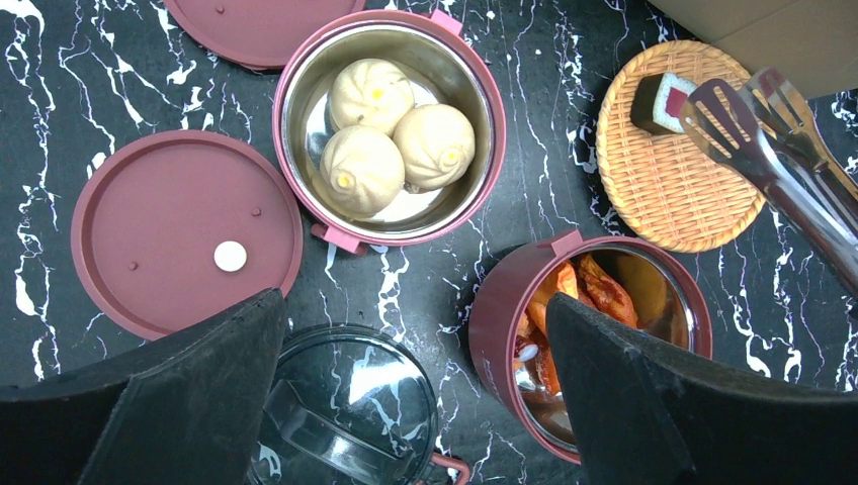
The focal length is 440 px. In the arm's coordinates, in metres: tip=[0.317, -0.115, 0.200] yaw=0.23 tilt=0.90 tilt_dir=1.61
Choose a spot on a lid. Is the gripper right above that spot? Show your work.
Lid: at (188, 232)
Where the gripper would land: (360, 271)
Offset right in the picture: about -0.118 m
Offset up in the picture: about 0.028 m
Picture right, in the arm's axes = (cos(yaw), sin(yaw)) = (cos(0.23), sin(0.23)) = (0.974, 0.228)
Picture up, in the arm's axes = (-sin(yaw), cos(yaw)) = (-0.228, 0.974)
Move = offset right * picture right + offset up * picture up = -0.118 * (0.974, 0.228) + 0.028 * (-0.228, 0.974) = (-0.121, 0.000) m
Target = tip + move = (0.317, -0.115) + (-0.121, 0.000) = (0.196, -0.115) m
Distance to move = sqrt((-0.121)^2 + 0.000^2) = 0.121 m
Lined up (within 0.02 m)? 0.121 >= 0.02, so no
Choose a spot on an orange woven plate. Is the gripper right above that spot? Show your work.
Orange woven plate: at (686, 202)
Where the gripper would land: (360, 271)
Offset right in the picture: about 0.280 m
Offset up in the picture: about 0.058 m
Picture right, in the arm's axes = (cos(yaw), sin(yaw)) = (cos(0.23), sin(0.23)) = (0.974, 0.228)
Picture up, in the arm's axes = (-sin(yaw), cos(yaw)) = (-0.228, 0.974)
Move = offset right * picture right + offset up * picture up = 0.280 * (0.974, 0.228) + 0.058 * (-0.228, 0.974) = (0.259, 0.120) m
Target = tip + move = (0.317, -0.115) + (0.259, 0.120) = (0.576, 0.005) m
Distance to move = sqrt(0.259^2 + 0.120^2) = 0.285 m
Lined up (within 0.02 m)? 0.285 >= 0.02, so no
